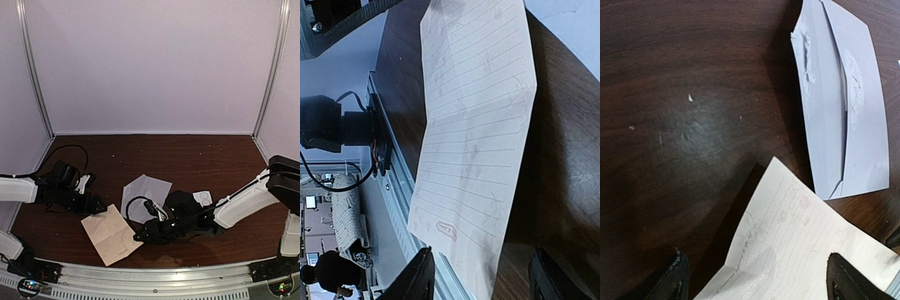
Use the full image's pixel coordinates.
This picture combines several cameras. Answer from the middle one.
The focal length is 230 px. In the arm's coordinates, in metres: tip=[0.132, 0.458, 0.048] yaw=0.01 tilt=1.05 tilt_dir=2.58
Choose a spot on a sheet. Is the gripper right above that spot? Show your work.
Sheet: at (475, 111)
Where the gripper would land: (498, 255)
Offset right in the image ≈ -0.043 m
Offset up in the image ≈ 0.075 m
Image right, in the arm's axes = (cos(yaw), sin(yaw)) = (cos(0.01), sin(0.01)) = (1.000, 0.010)
Image up, in the arm's axes = (-sin(yaw), cos(yaw)) = (-0.010, 1.000)
Move = offset right × image right + offset up × image up = -0.043 × (1.000, 0.010) + 0.075 × (-0.010, 1.000) = (-0.044, 0.075) m
Target = tip + move = (0.132, 0.458) + (-0.044, 0.075) = (0.088, 0.533) m
Length of the move = √((-0.044)² + 0.075²) = 0.087 m
Lined up (within 0.02 m)? 0.087 ≥ 0.02, so no
